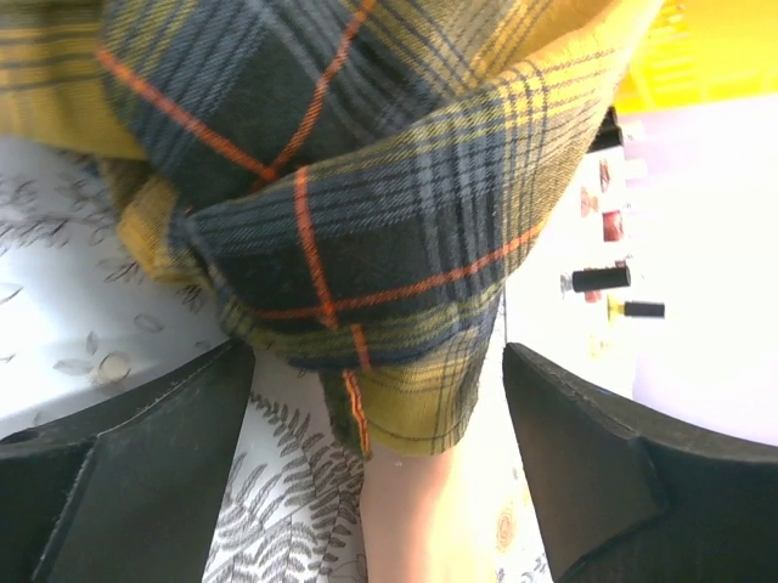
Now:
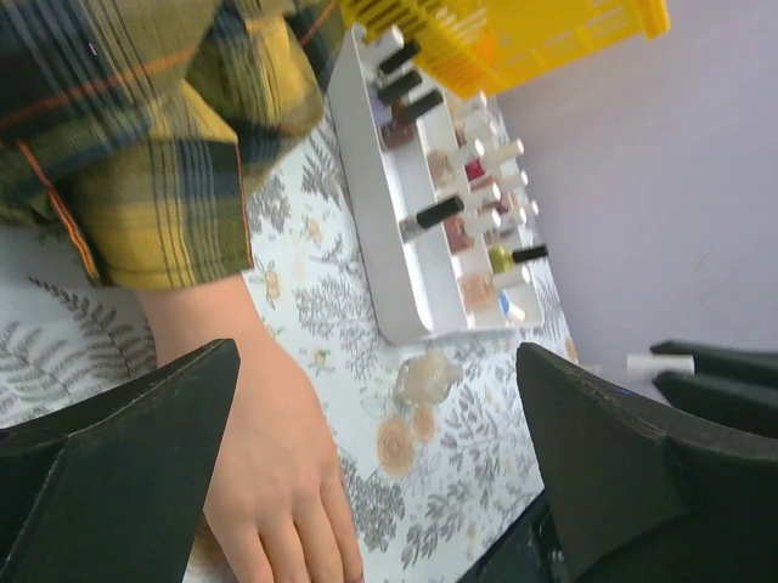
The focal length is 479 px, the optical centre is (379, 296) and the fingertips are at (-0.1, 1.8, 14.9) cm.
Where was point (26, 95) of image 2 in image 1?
[397, 274]
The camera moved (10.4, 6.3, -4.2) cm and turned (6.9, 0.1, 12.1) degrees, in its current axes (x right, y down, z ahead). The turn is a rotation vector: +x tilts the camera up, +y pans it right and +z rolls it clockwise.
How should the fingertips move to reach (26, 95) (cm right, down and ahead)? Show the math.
Same point in image 1: (397, 274)
Lens distortion: small
Corrected for the turn = (397, 274) rotated by (-6.9, -0.1, -12.1) degrees = (397, 328)
Shift in x = 397 − 26 = 371 px
Pixels from centre = 397 − 379 = 18 px
Depth = (focal length × move right − pixels from centre × move ahead) / shift = (479 × 10.4 − 18 × (-4.2)) / 371 = (4981.6 − (-75.6)) / 371 = 5057.2 / 371 = 13.6 cm
Right of the camera ≈ -10.2 cm
Down from the camera ≈ -5.8 cm
Offset = (right, down, depth) − fingertips = (-10.2, -5.8, 13.6) − (-0.1, 1.8, 14.9) = (-10.1, -7.6, -1.3) cm
Between the fingers? no
